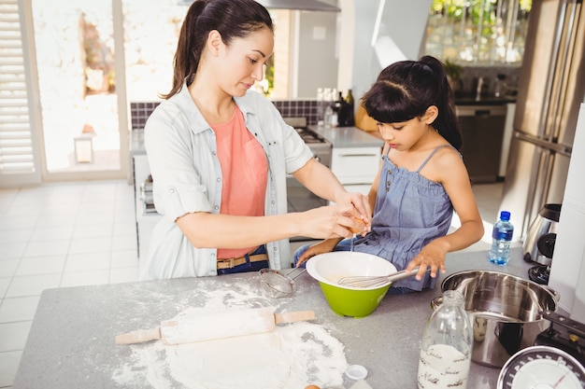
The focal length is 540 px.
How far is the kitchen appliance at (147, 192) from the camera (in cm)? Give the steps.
Endpoints: (149, 174), (153, 213)
Actual size ≈ 22.4 cm
Size in pixels = √((153 - 149)² + (213 - 174)²) = 39 px
Distance = focal length × actual size / size in pixels = 540 × 22.4 / 39 = 310.2 cm
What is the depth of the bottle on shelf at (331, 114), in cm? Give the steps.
Endpoints: (330, 105), (331, 126)
Actual size ≈ 16.7 cm
Size in pixels = √((331 - 330)² + (126 - 105)²) = 21 px
Distance = focal length × actual size / size in pixels = 540 × 16.7 / 21 = 429.4 cm
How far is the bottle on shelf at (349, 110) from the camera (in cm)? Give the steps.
Endpoints: (349, 89), (351, 126)
Actual size ≈ 28.6 cm
Size in pixels = √((351 - 349)² + (126 - 89)²) = 37 px
Distance = focal length × actual size / size in pixels = 540 × 28.6 / 37 = 417.4 cm
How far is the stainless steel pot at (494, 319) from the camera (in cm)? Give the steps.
Endpoints: (441, 291), (554, 291)
Actual size ≈ 28.2 cm
Size in pixels = 554 - 441 = 113 px
Distance = focal length × actual size / size in pixels = 540 × 28.2 / 113 = 134.8 cm
